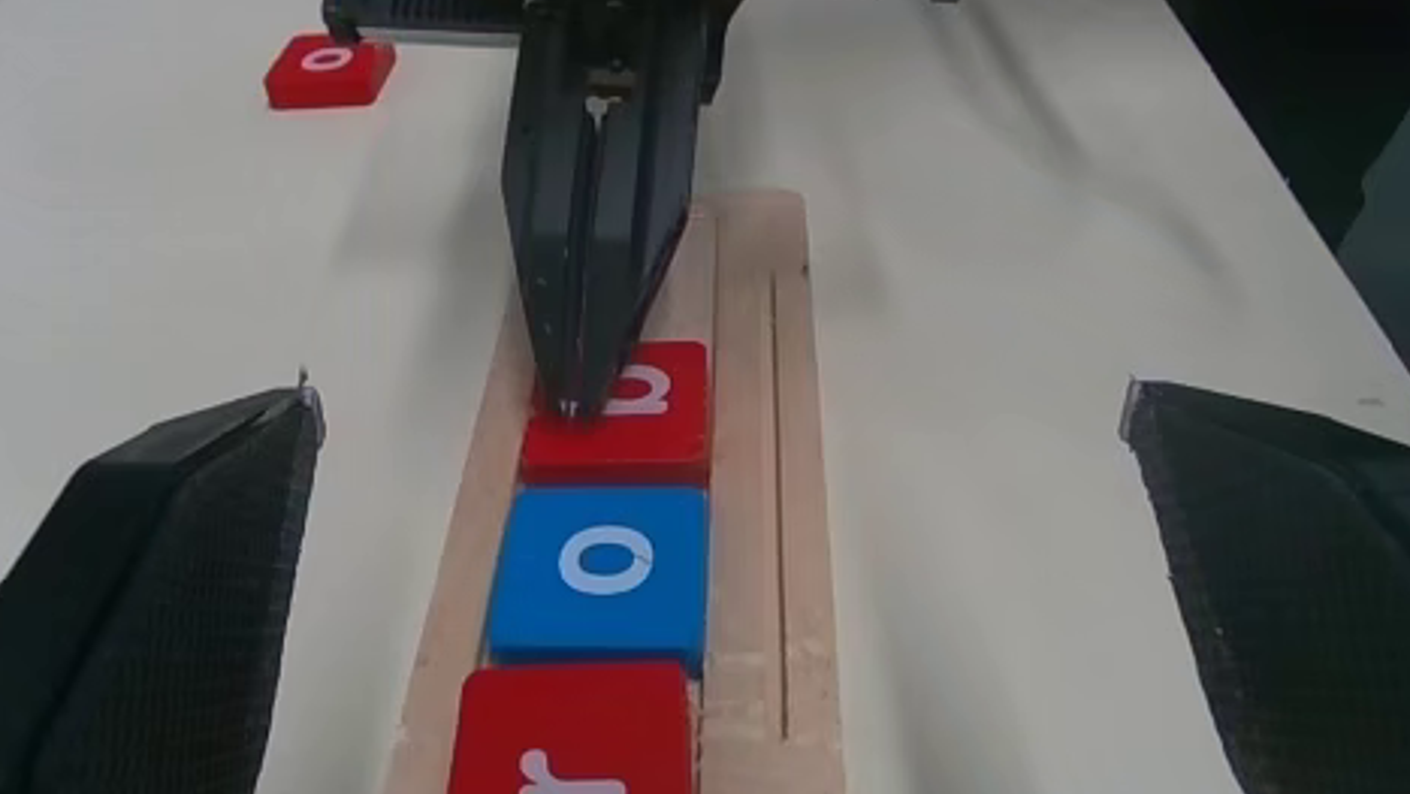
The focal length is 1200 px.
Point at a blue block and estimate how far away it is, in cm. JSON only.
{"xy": [602, 563], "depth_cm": 17.2}
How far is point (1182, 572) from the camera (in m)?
0.095
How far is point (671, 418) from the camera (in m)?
0.195
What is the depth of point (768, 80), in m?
0.317
